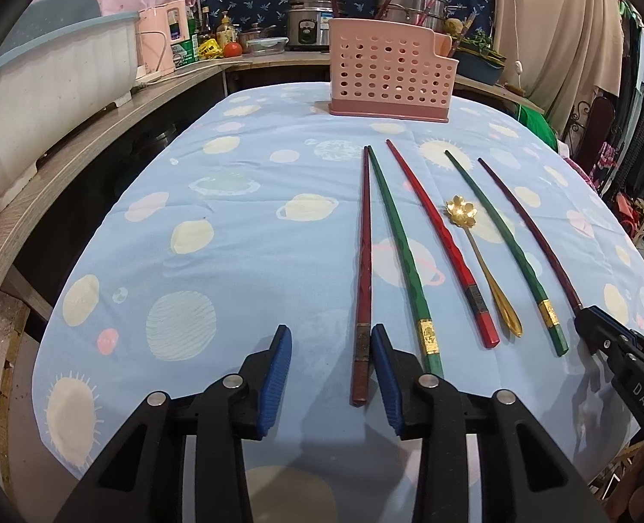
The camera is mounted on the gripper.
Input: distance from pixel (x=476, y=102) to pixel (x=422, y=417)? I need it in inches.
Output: 27.5 in
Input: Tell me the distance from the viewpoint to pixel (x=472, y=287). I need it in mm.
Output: 140 mm
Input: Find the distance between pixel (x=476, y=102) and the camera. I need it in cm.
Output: 48.2 cm
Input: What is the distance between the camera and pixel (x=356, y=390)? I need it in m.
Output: 0.109 m
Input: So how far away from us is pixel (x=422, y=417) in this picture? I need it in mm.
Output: 64 mm
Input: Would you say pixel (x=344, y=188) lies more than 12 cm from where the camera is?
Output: Yes
